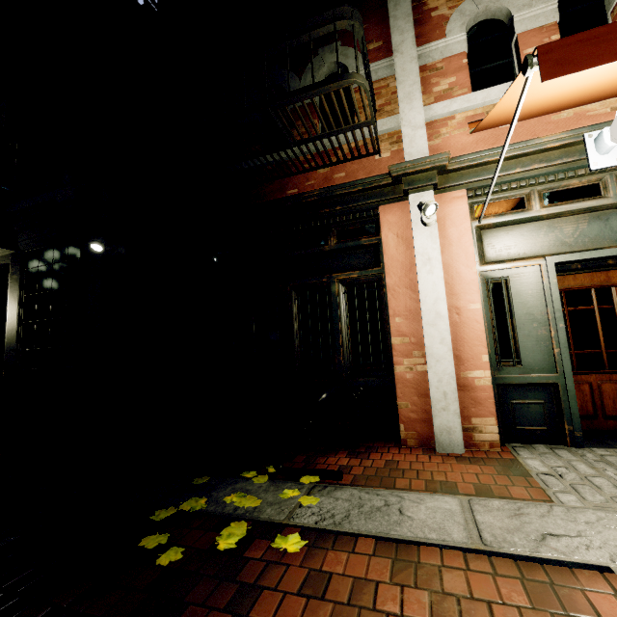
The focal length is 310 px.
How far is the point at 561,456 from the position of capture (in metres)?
3.10

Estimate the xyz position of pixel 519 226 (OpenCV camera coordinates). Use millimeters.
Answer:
(2570, -1006, 3764)

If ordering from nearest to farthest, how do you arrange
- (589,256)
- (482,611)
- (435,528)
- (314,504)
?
(482,611)
(435,528)
(314,504)
(589,256)

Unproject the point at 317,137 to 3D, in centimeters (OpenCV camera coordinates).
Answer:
(11, -211, 380)

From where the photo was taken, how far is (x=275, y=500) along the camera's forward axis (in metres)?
2.56

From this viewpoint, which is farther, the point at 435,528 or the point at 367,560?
the point at 435,528

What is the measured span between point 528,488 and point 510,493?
0.64 feet

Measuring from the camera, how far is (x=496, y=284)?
3.85 m

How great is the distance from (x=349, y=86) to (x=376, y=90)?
1598mm

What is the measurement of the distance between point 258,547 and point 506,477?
2.23m

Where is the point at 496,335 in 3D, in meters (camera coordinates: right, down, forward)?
(2.25, 0.33, 3.71)

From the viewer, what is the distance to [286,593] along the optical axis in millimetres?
1631

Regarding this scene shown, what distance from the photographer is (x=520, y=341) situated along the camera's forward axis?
3.62 metres

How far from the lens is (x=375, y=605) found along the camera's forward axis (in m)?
1.51

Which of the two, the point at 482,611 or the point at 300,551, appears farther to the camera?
the point at 300,551

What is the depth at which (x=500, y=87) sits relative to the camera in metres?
3.72

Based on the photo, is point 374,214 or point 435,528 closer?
point 435,528

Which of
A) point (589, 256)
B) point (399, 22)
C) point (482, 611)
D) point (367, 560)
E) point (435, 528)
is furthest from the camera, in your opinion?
point (399, 22)

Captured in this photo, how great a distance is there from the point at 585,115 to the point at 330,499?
4.86 meters

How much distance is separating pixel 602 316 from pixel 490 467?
9.86 feet

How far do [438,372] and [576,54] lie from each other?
284 cm

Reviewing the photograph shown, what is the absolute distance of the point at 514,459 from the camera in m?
3.19

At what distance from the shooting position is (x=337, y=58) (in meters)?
3.01
